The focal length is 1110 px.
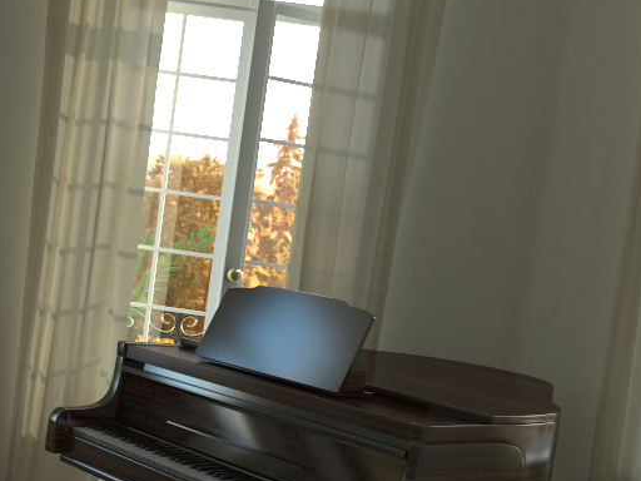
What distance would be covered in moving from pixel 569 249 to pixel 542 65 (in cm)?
86

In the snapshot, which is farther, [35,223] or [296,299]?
[35,223]

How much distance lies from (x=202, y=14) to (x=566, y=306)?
2.25 metres

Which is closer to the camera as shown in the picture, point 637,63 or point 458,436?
point 458,436

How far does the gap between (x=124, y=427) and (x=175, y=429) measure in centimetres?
29

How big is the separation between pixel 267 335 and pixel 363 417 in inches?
24.0

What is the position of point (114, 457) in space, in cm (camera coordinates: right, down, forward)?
(-68, 72, 361)

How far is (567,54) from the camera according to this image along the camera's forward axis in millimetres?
5119

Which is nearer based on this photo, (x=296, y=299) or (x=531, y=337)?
(x=296, y=299)

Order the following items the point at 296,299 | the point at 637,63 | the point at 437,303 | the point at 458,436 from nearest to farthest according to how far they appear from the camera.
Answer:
the point at 458,436 < the point at 296,299 < the point at 637,63 < the point at 437,303

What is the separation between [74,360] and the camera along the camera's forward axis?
5057 millimetres

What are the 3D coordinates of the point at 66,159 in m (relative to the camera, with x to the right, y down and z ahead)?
(-1.16, -0.37, 5.08)

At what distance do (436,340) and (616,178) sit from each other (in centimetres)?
108

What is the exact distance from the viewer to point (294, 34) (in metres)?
5.31

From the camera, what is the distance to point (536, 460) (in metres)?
3.31

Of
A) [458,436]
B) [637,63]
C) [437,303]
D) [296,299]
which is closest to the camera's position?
[458,436]

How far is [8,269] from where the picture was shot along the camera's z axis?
5.24 meters

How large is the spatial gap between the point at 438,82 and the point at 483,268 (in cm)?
88

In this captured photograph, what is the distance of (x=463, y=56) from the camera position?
17.0 ft

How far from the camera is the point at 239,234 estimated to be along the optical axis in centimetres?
521

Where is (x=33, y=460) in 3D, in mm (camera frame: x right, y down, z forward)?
(-1316, 1004, 4995)

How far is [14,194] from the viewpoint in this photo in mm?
5241

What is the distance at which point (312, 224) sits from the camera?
494 cm
